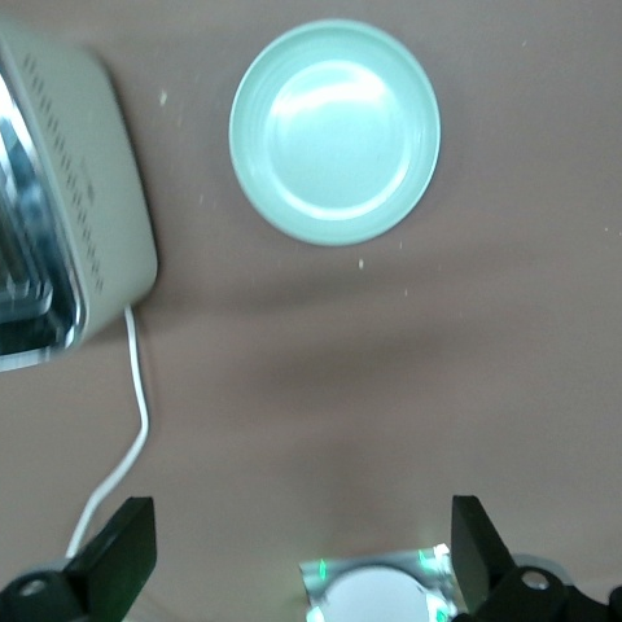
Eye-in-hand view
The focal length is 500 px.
Query: lateral offset of the toaster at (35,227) from the gripper fingers? No need to be exact.
Result: Approximately 20 centimetres to the left.
Query: Work out how the tool tip must move in its own frame to touch the pale mint-green plate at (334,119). No need to be exact.
Result: It needs 1 centimetre to the right, 22 centimetres up and 34 centimetres forward.
Query: Forward gap along the approach axis between gripper tips and the toaster? No need to be exact.
Result: Close to 19 centimetres.
